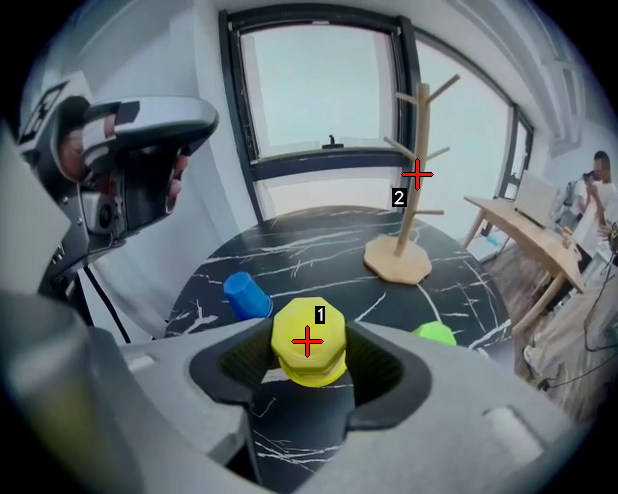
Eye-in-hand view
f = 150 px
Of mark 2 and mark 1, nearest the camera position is mark 1.
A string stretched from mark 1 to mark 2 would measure 283 mm.
